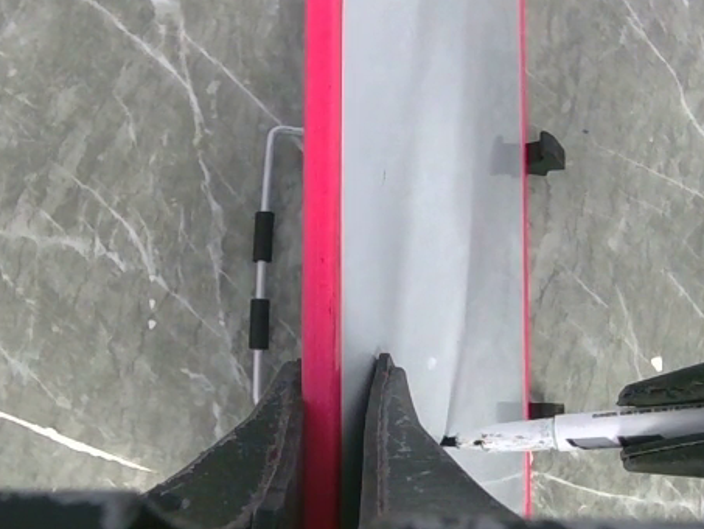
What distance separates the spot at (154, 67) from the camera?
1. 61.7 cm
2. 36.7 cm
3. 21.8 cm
2. 36.7 cm
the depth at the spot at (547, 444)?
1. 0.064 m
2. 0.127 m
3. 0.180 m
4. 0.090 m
3. 0.180 m
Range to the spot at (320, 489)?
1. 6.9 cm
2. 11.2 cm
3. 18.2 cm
2. 11.2 cm
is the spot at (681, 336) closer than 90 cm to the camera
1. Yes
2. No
1. Yes
